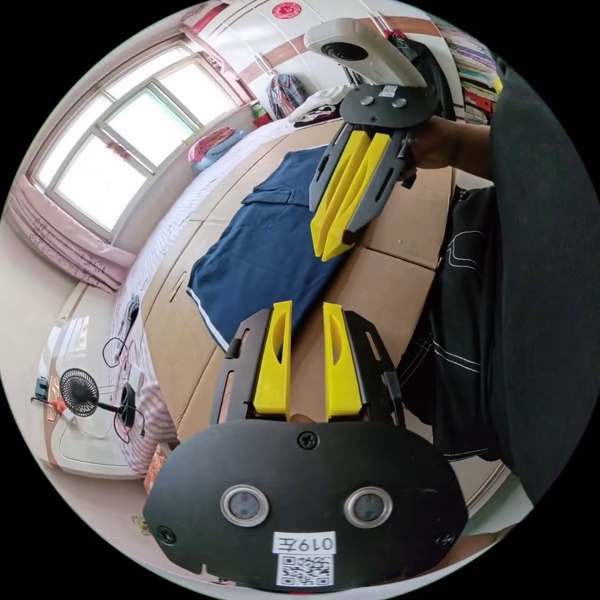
The estimated depth of point column 169, row 327 from the camera is 710 mm.
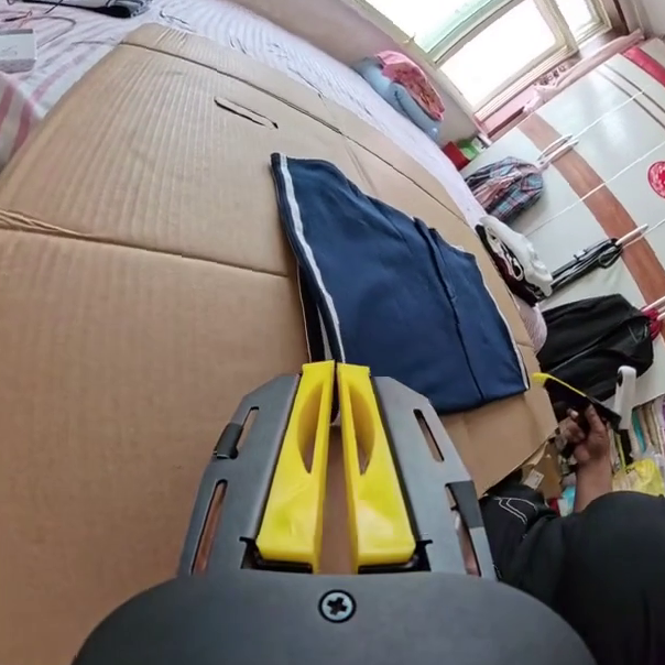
The estimated depth of point column 262, row 159 from the camera is 630 mm.
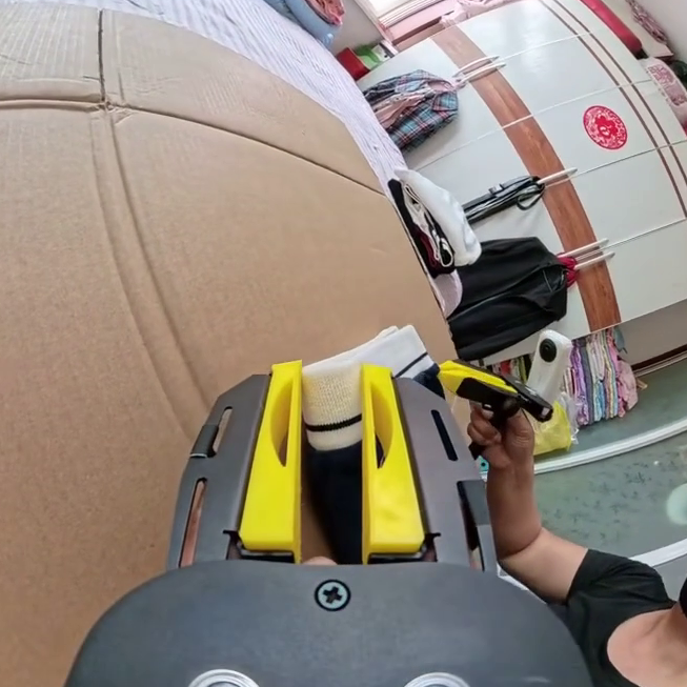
The estimated depth of point column 283, row 258 from the camera is 459 mm.
